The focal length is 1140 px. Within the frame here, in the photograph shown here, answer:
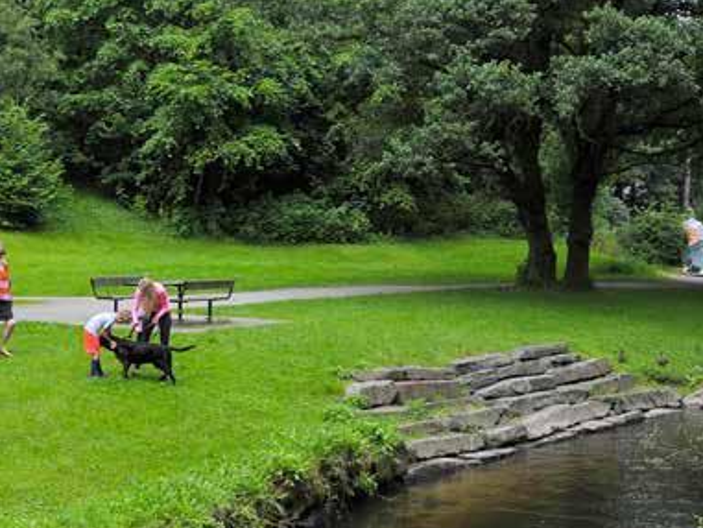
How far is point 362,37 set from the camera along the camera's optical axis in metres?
28.2

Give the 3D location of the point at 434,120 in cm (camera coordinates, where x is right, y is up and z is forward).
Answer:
(190, 327, 2588)

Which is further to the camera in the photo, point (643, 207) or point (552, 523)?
point (643, 207)

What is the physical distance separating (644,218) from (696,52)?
24068 mm

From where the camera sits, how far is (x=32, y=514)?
11.0 meters

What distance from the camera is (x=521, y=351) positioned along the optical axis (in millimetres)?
21180

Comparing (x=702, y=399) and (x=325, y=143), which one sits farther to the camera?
(x=325, y=143)

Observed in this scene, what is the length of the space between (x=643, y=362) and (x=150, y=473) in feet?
41.9

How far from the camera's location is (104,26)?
51252 millimetres

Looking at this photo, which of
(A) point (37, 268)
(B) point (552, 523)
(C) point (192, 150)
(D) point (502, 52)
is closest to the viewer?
(B) point (552, 523)

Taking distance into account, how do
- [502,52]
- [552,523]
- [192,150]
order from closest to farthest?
[552,523], [502,52], [192,150]

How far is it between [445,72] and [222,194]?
2593cm

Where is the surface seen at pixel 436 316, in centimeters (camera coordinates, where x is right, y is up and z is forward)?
(179, -109, 2386)

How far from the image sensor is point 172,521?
11110 mm

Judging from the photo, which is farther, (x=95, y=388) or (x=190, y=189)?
(x=190, y=189)

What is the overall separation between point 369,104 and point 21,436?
62.2ft

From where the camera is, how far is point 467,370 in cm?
1977

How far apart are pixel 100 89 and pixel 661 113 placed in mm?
30225

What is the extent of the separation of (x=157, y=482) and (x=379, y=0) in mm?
17975

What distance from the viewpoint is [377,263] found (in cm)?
4296

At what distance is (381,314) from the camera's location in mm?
23718

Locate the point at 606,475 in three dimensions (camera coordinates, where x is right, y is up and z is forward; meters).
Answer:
(3.54, -2.93, 15.80)

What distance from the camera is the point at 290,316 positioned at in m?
23.1
